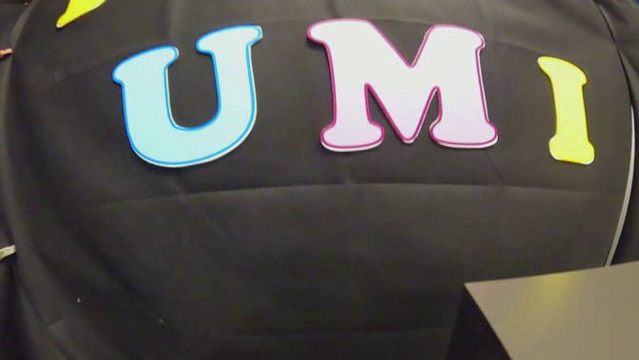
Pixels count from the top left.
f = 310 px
The scene depth at pixel (163, 258) is 62 cm.
Pixel (443, 43) sits 54 cm from the camera.
Pixel (59, 185) is at a depth of 59 cm.
The estimated distance from pixel (163, 258) to pixel (368, 56) is 64 cm.
